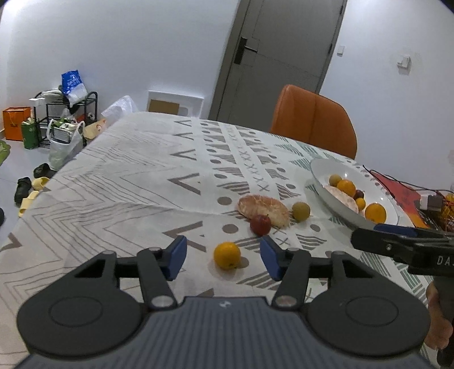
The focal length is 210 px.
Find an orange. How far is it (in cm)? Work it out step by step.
Pixel: (227, 255)
Opposite edges: (213, 258), (241, 254)
Size in pixels = sqrt((241 - 213)^2 + (258 - 254)^2) = 28 px
Real size ≈ 2.6 cm
Depth = focal length * real size / size in pixels = 210 * 2.6 / 28 = 19.5 cm
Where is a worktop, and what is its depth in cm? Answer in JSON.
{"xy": [119, 182], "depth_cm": 24.4}
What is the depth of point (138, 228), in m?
0.197
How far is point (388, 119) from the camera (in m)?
0.906
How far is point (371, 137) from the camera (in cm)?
105.3
